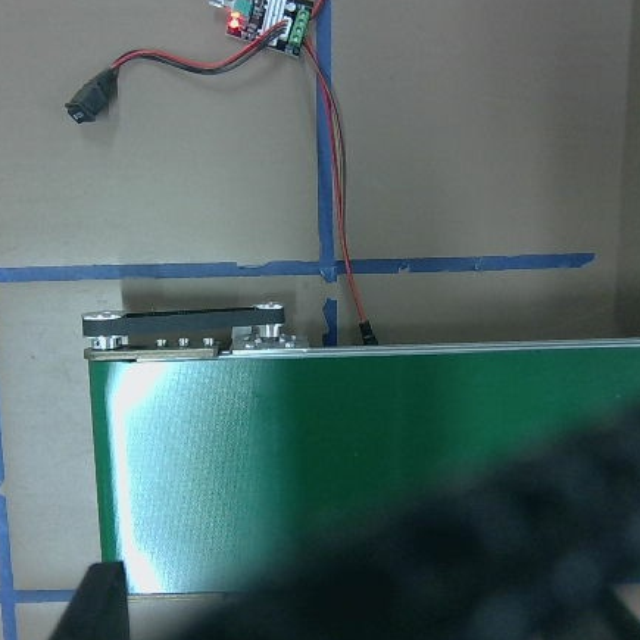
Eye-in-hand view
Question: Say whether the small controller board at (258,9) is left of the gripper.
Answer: yes

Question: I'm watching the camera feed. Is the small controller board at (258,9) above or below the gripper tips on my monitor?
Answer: above

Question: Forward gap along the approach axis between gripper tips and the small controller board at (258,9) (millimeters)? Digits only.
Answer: 310

